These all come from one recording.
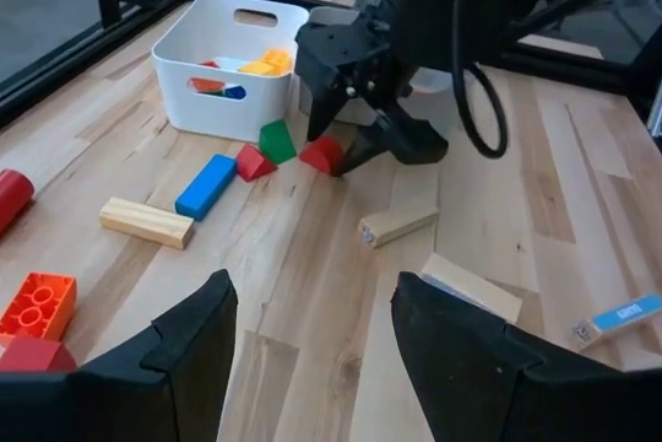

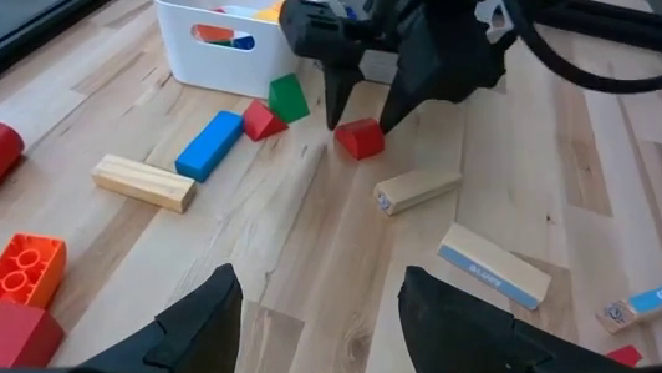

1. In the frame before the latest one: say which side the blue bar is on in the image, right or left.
Left
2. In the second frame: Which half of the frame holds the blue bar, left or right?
Left
